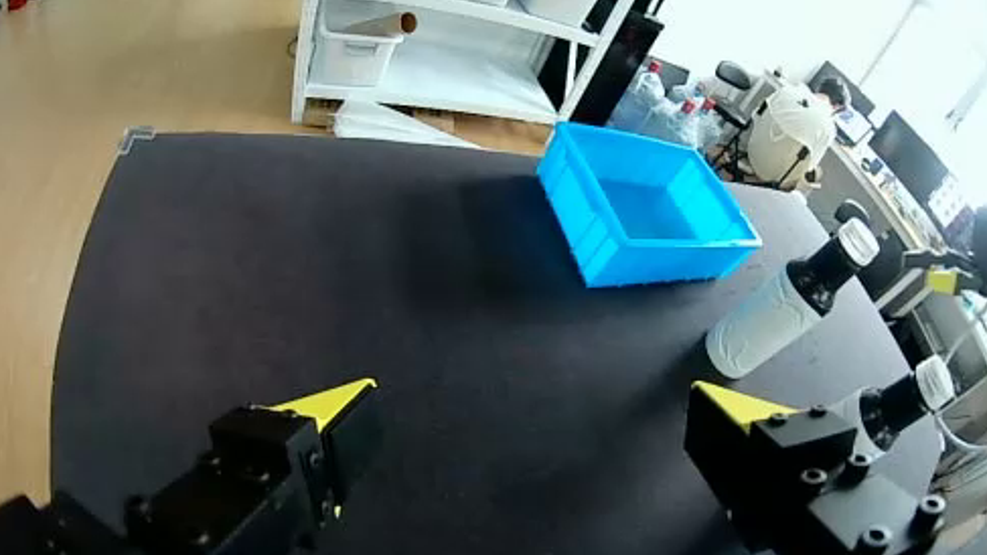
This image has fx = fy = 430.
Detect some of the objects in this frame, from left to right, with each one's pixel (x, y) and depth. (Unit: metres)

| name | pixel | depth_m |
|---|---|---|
| white storage basket | [349, 59] | 1.324 |
| cardboard tube | [400, 23] | 1.302 |
| white metal shelf | [420, 73] | 1.638 |
| blue plastic bin | [629, 207] | 0.509 |
| white bottle | [645, 90] | 2.014 |
| white bottle | [799, 294] | 0.318 |

